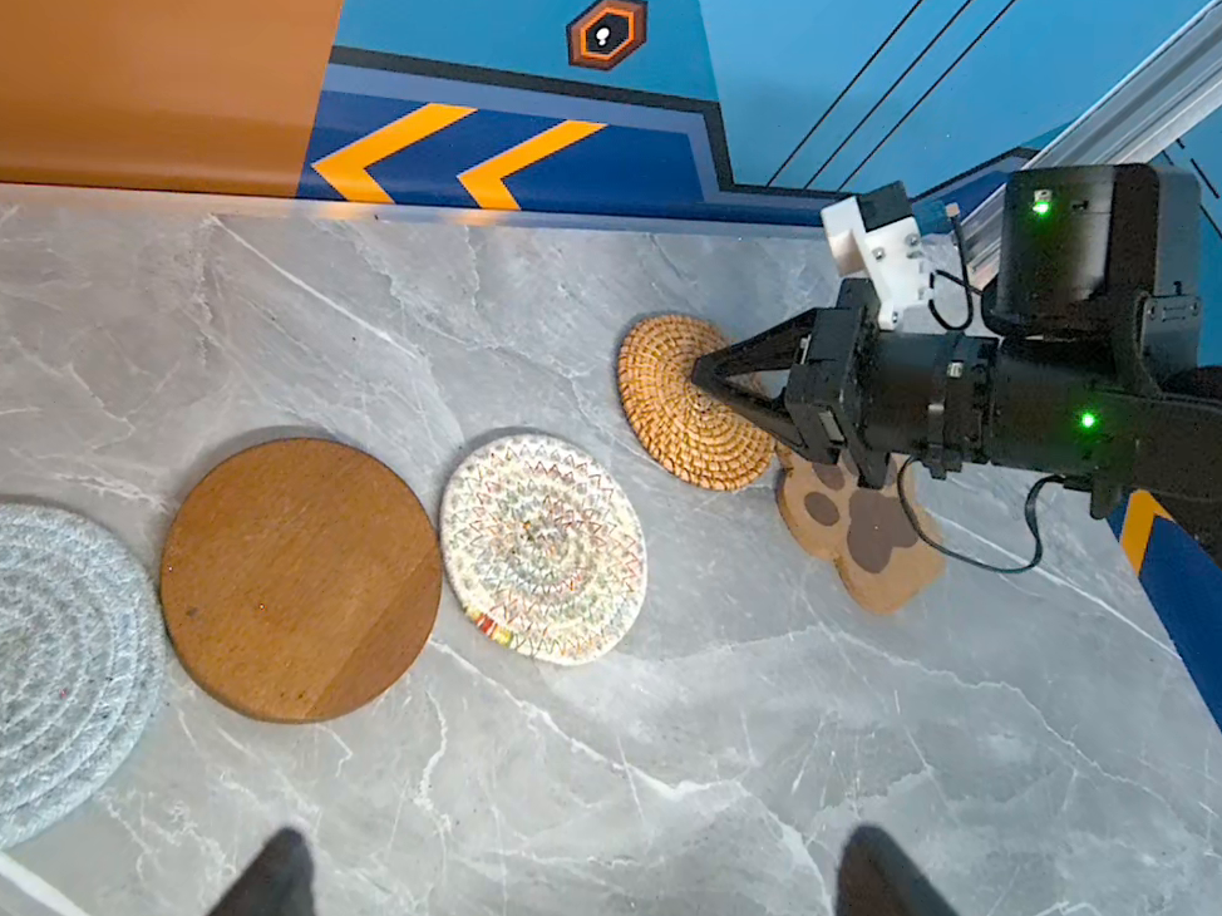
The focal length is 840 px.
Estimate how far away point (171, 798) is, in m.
0.295
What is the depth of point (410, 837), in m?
0.322
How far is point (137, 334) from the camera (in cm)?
36.6
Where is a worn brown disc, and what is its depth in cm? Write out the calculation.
Position in the image: (699, 441)
Edges: (648, 319), (729, 490)
Size in the image = sqrt((729 - 648)^2 + (490 - 319)^2) = 189 px
Physical size: about 10.6 cm
Depth = focal length * physical size / size in the image = 840 * 10.6 / 189 = 47.1 cm
